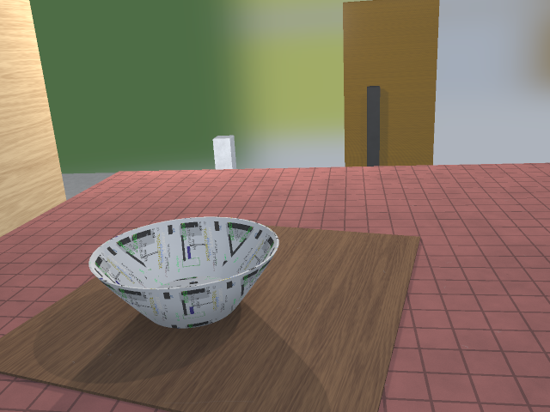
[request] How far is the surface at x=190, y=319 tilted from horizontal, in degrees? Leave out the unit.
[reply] 53
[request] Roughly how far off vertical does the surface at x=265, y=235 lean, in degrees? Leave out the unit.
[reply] 31
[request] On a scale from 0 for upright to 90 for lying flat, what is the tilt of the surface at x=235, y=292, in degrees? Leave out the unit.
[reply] 36
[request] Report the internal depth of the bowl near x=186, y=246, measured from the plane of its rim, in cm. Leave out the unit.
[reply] 5.6
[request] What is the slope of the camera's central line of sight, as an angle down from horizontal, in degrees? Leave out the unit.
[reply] 17
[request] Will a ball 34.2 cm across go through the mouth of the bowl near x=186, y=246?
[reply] No
